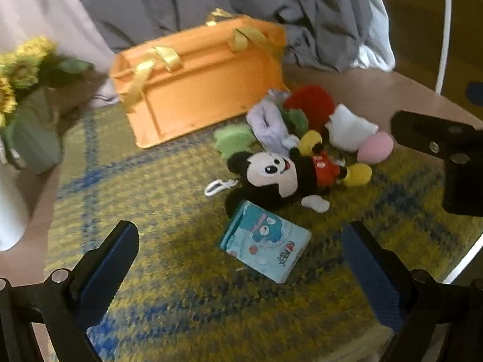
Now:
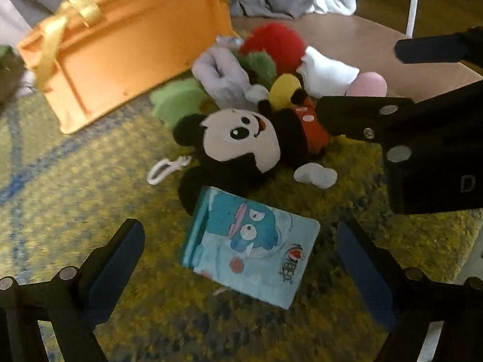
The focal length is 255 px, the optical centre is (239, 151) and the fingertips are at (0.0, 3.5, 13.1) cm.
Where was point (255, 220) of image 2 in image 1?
[269, 224]
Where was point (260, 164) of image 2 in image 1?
[282, 192]
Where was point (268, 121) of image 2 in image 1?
[292, 163]
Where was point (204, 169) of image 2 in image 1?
[244, 190]
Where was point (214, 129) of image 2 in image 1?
[255, 165]
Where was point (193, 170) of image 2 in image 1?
[237, 190]
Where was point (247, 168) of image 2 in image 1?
[273, 193]
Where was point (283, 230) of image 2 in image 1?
[285, 232]
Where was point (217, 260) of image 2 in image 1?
[242, 245]
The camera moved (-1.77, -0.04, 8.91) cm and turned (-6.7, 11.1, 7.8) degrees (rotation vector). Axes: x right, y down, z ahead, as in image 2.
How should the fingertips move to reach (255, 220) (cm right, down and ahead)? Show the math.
In image 1: (269, 224)
Lens distortion: small
Without the rotation = (269, 224) rotated by (6.7, -11.1, -7.8) degrees = (227, 191)
Shift in y = 191 − 220 = -29 px
Pixels from centre = 191 − 151 = 40 px
Depth = (focal length × move down − pixels from centre × move ahead) / shift = (255 × (-0.04) − 40 × 8.91) / (-29) = (-10.2 − 356.4) / (-29) = -366.6 / (-29) = 12.6 cm
Right of the camera = (x − centre x) × depth / focal length = (255 − 239) × 12.6 / 255 = 0.8 cm
Down from the camera = (y − centre y) × depth / focal length = (220 − 151) × 12.6 / 255 = 3.4 cm
From the fingertips = (right, down, depth) − fingertips = (0.8, 3.4, 12.6) − (0.0, 3.5, 13.1) = (0.8, -0.1, -0.5) cm
Between the fingers? yes
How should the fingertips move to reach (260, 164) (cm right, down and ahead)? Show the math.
In image 1: (282, 192)
Lens distortion: small
Without the rotation = (282, 192) rotated by (6.7, -11.1, -7.8) degrees = (235, 159)
Shift in x = 235 − 260 = -25 px
Pixels from centre = 235 − 239 = -4 px
Depth = (focal length × move right − pixels from centre × move ahead) / shift = (255 × (-1.77) − (-4) × 8.91) / (-25) = (-451.35 − (-35.64)) / (-25) = -415.71 / (-25) = 16.6 cm
Right of the camera = (x − centre x) × depth / focal length = (260 − 239) × 16.6 / 255 = 1.4 cm
Down from the camera = (y − centre y) × depth / focal length = (164 − 151) × 16.6 / 255 = 0.8 cm
From the fingertips = (right, down, depth) − fingertips = (1.4, 0.8, 16.6) − (0.0, 3.5, 13.1) = (1.4, -2.7, 3.5) cm
Between the fingers? no
